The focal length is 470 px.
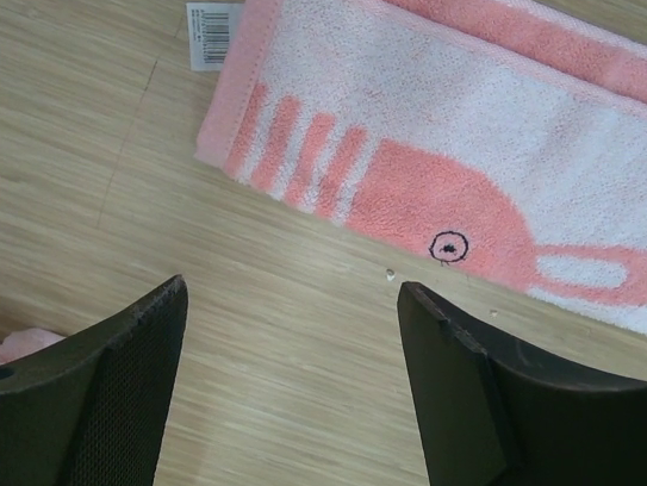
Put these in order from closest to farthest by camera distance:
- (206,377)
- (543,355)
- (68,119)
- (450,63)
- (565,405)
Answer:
1. (565,405)
2. (543,355)
3. (450,63)
4. (68,119)
5. (206,377)

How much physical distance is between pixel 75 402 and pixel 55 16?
0.219 meters

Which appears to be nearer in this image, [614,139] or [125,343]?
[125,343]

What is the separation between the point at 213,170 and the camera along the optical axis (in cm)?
24.8

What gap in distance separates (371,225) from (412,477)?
0.198 metres

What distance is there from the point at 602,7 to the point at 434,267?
14.6 centimetres

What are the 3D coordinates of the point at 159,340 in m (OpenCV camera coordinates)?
(-0.041, 0.024, 0.117)

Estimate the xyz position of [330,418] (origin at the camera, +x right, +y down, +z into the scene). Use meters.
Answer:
(0.005, 0.117, 0.315)

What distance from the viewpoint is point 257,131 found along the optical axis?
22.9cm

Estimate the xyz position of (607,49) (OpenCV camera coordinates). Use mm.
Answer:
(129, -88, 214)

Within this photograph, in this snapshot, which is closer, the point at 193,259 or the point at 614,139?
the point at 614,139

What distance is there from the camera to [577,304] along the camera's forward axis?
262mm

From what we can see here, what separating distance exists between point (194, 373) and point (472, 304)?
0.180 meters

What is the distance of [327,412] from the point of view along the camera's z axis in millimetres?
313

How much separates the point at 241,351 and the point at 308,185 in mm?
120

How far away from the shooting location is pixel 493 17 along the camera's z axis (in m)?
0.210

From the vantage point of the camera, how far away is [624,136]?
8.92 inches

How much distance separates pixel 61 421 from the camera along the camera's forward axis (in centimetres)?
6.8

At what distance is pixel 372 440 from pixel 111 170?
24.0 cm

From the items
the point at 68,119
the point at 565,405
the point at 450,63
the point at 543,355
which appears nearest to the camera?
the point at 565,405

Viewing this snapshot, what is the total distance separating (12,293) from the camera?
0.932ft

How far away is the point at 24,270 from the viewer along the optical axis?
10.92 inches
